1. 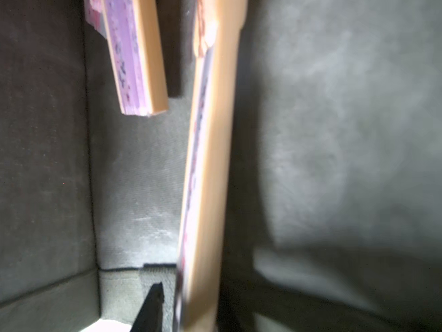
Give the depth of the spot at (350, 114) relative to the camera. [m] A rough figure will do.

Approximately 0.06 meters.

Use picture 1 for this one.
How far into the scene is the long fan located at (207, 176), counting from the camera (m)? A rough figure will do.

Approximately 0.07 meters.

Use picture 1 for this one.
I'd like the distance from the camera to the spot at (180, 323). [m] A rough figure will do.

Approximately 0.07 meters.

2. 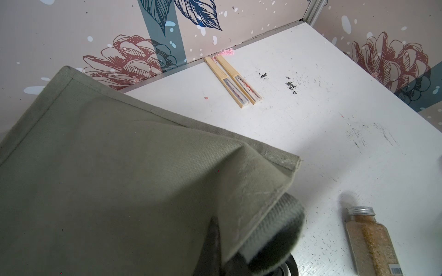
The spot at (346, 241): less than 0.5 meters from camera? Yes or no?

Yes.

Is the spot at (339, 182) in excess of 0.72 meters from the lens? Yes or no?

No.

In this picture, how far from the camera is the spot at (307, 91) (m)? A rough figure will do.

Approximately 0.49 meters.

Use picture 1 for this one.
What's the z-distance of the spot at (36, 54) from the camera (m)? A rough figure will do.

Approximately 0.11 meters.

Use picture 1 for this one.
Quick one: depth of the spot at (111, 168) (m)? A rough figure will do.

Approximately 0.13 meters.

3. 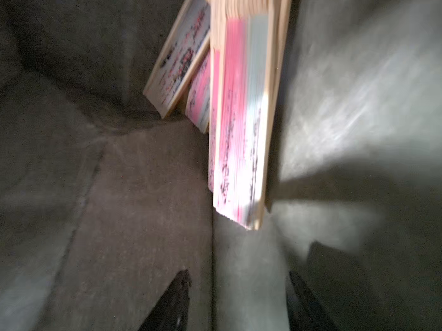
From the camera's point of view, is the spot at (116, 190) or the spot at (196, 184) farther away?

The spot at (196, 184).

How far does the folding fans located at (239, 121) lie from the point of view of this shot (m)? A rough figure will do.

Approximately 0.13 meters.

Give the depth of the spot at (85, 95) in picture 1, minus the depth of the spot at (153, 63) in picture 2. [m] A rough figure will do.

-0.33 meters.

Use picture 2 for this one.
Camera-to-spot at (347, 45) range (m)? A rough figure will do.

Approximately 0.61 meters.

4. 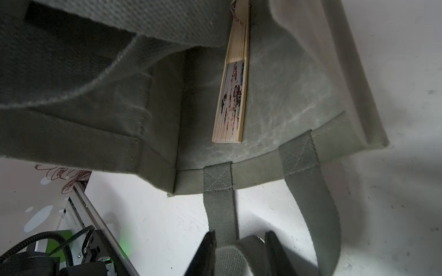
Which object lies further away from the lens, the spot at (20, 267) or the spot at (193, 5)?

The spot at (20, 267).

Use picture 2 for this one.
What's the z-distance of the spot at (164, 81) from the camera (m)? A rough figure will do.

Approximately 0.47 meters.

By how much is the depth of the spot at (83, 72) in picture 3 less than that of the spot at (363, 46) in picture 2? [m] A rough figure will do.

0.36 meters.

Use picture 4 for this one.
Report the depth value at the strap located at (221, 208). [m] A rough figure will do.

Approximately 0.23 meters.

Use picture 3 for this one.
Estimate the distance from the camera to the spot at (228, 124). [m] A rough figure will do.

Approximately 0.13 meters.

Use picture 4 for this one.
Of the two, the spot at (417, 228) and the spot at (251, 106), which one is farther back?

The spot at (251, 106).

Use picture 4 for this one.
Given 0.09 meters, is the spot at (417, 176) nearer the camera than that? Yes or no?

No.

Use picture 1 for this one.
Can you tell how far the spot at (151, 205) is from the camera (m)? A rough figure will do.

Approximately 0.11 meters.

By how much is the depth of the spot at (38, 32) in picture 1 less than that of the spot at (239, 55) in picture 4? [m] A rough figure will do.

0.14 meters.

